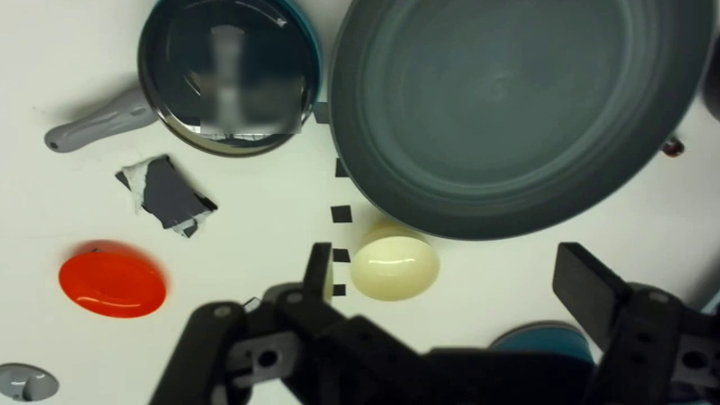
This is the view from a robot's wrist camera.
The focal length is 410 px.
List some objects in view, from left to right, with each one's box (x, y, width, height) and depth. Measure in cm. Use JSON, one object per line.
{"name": "pan with gray handle", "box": [44, 0, 278, 157], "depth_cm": 27.5}
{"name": "crumpled black tape", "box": [116, 155, 102, 83], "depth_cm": 35.4}
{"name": "dark gray plate", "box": [329, 0, 386, 239], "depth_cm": 32.5}

